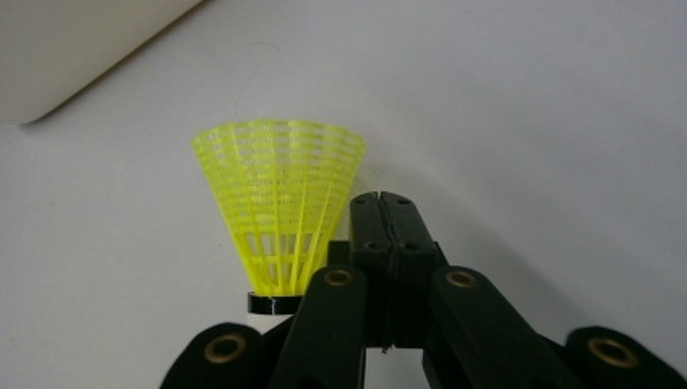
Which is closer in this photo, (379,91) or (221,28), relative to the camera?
(379,91)

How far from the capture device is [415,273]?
0.076 meters

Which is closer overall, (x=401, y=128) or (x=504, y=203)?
(x=504, y=203)

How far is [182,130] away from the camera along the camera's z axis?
0.199m

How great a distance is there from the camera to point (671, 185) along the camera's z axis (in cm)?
12.7

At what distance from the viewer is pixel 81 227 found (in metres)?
0.189

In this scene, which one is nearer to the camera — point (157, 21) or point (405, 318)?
point (405, 318)

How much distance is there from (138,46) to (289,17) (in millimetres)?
102

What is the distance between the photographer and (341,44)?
0.196 metres

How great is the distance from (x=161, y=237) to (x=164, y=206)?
0.055 ft

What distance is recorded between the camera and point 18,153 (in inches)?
8.99

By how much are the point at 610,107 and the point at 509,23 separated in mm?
63

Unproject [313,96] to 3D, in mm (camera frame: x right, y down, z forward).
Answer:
(-15, -52, 185)

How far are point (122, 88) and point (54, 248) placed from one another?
0.107 metres

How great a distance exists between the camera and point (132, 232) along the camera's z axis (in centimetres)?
17.9

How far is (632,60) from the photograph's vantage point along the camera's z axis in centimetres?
15.0

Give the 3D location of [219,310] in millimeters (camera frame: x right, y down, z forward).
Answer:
(-53, 49, 150)

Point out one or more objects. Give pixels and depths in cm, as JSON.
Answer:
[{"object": "shuttlecock", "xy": [279, 211], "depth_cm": 12.1}]
